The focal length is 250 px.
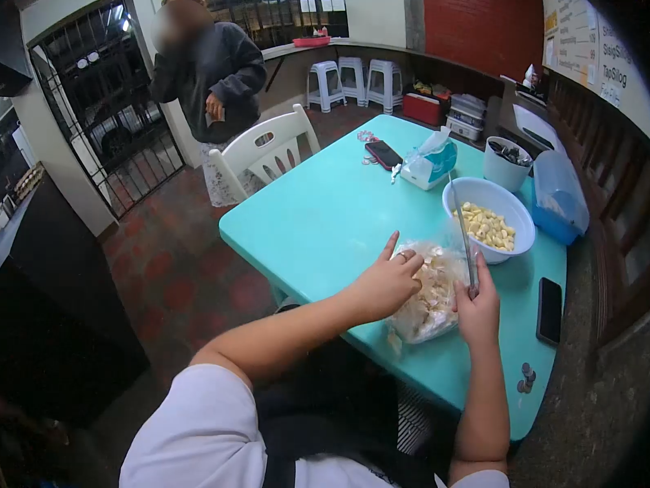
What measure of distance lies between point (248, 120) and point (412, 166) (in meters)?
0.680

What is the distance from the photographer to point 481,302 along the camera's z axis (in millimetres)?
287

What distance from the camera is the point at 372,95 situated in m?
2.680

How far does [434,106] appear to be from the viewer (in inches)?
84.10

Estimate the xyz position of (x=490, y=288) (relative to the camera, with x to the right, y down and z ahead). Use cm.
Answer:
(23.7, 5.9, 29.4)

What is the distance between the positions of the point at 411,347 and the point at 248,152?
2.460 feet

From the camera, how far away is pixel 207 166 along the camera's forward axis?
3.572 feet

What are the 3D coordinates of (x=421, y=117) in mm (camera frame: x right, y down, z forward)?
(1095, -1382, 2358)

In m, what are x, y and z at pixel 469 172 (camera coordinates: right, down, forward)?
(0.487, -0.236, 0.711)

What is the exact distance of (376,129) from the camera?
916 millimetres

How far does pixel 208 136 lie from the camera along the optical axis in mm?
936

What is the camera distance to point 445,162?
0.667 m

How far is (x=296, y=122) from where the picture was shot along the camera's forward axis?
87.9cm

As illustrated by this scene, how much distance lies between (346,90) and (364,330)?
10.206 ft

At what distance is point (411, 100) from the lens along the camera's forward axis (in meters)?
2.265
